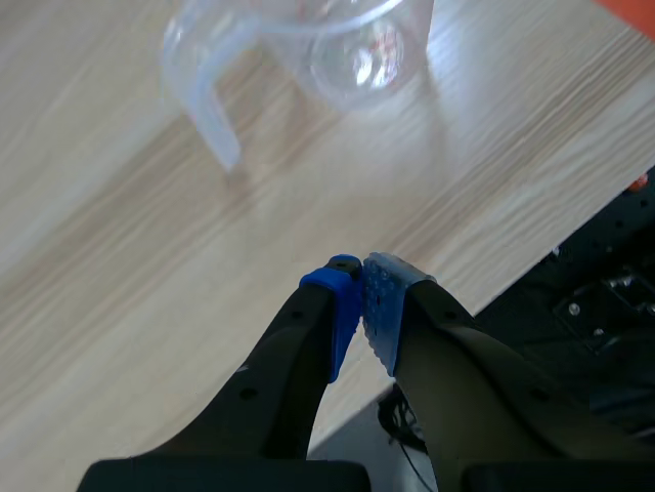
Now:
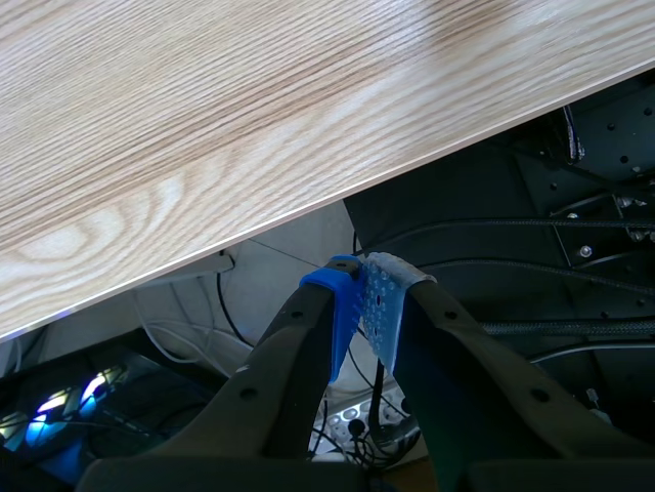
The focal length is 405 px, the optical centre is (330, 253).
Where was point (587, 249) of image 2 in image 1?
[599, 331]
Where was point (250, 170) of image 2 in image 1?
hidden
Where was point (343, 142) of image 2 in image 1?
[360, 358]
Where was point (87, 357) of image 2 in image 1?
out of view
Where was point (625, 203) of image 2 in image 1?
[614, 283]
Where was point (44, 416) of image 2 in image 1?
out of view
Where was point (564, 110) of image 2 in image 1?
hidden
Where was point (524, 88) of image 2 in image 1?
[480, 282]
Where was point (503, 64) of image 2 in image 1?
[458, 269]
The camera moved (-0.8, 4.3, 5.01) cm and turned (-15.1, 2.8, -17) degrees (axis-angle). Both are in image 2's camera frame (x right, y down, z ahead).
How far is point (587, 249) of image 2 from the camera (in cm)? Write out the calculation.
In image 1: (599, 331)
Lens distortion: small
With the camera's turn undone = (599, 331) rotated by (15.1, -2.8, 17) degrees = (545, 291)
Parallax in x = 545 - 587 = -42 px
Pixels from centre = 545 - 330 = 215 px
Depth = (focal length * move right - pixels from centre * move ahead) / parallax = (405 * (-0.8) - 215 * 5.01) / (-42) = (-324 - 1077.15) / (-42) = -1401.15 / (-42) = 33.4 cm
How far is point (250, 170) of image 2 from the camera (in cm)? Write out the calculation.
In image 1: hidden, so can't triangulate
Estimated depth ≈ 16.5 cm
